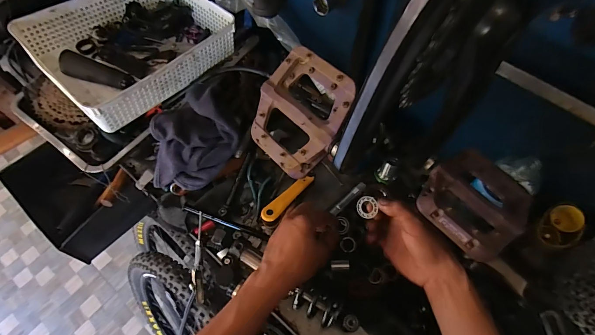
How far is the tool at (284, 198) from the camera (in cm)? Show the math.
Edge pixels: (262, 220), (313, 177)
Physical size across the line of sight ~ 12.3 cm
Apparent size = sqrt((313 - 262)**2 + (220 - 177)**2) = 67 px
Focal length ~ 320 px
Depth = focal length * physical size / apparent size = 320 * 12.3 / 67 = 58.7 cm
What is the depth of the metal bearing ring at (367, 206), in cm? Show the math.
Edge pixels: (367, 195), (367, 219)
Physical size across the line of sight ~ 3.3 cm
Apparent size = 219 - 195 = 24 px
Depth = focal length * physical size / apparent size = 320 * 3.3 / 24 = 44.0 cm
